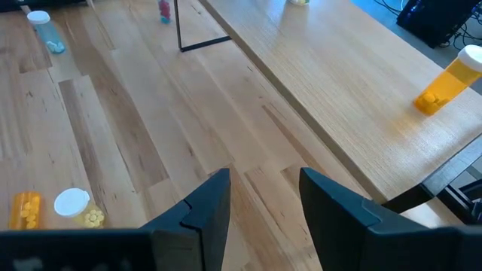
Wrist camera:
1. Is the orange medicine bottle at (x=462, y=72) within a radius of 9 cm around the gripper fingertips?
No
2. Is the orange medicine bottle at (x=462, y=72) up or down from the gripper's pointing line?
Up
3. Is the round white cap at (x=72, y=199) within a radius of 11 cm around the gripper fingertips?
No
